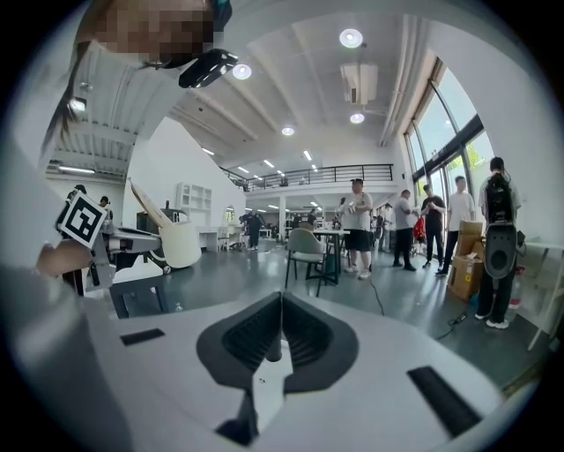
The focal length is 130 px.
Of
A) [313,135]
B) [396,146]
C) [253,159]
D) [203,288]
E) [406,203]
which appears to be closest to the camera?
[203,288]

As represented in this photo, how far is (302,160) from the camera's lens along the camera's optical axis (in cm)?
777.9

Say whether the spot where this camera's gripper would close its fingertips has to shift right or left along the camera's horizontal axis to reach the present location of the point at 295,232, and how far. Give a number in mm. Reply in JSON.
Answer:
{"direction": "right", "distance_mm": 133}

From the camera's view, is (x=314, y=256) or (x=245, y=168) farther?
(x=245, y=168)

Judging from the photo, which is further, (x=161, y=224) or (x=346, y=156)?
(x=346, y=156)

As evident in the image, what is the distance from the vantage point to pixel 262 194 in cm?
701.2

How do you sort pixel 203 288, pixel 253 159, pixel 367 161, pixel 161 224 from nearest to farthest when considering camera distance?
pixel 161 224, pixel 203 288, pixel 367 161, pixel 253 159

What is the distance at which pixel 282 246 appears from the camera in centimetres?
516.1

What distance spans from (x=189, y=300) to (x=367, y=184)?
6.81 meters

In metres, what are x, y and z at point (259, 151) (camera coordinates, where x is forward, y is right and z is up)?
(7.449, -1.538, 4.648)

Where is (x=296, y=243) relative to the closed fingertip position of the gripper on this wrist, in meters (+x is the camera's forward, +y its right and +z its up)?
(1.412, 0.146, -0.135)

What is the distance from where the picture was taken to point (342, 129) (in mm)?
5638

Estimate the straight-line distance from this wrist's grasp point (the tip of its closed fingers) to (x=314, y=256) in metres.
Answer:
1.62

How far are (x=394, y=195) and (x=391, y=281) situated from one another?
17.281 ft

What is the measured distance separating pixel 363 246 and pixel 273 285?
1.61 meters

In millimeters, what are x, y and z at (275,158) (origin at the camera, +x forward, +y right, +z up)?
(7980, -589, 4414)

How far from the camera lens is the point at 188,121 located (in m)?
4.81

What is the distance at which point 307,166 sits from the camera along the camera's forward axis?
805.3 cm

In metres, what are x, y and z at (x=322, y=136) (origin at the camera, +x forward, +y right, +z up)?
(6.081, 2.030, 4.787)

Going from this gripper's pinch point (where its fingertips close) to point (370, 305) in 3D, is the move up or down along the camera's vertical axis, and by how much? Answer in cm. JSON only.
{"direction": "down", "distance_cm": 79.5}

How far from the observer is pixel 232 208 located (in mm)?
4765

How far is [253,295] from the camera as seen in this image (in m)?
1.46

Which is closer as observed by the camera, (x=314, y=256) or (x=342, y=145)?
(x=314, y=256)

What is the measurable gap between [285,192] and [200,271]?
545.9 centimetres

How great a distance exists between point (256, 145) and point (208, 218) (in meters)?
6.11

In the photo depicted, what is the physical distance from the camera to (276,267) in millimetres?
2615

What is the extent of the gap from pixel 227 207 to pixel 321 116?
6292mm
